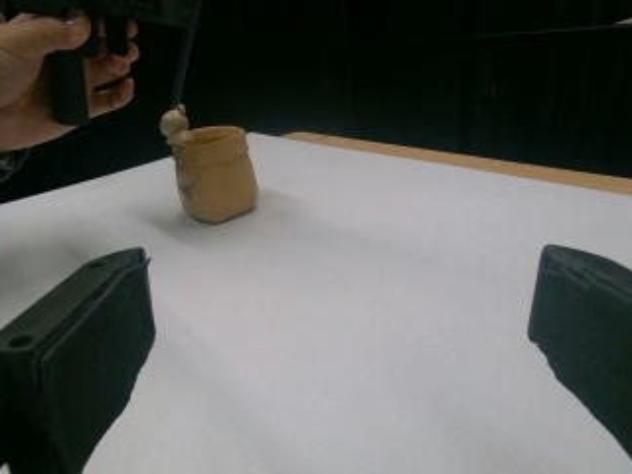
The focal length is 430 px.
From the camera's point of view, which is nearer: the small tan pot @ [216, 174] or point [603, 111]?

small tan pot @ [216, 174]

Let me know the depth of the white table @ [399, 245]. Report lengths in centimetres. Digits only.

33.3

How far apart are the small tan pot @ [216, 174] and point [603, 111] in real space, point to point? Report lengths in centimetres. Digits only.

180.6

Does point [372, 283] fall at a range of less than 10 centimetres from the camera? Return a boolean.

false

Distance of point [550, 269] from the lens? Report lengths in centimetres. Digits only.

8.6

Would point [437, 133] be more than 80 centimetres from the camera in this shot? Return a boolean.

true

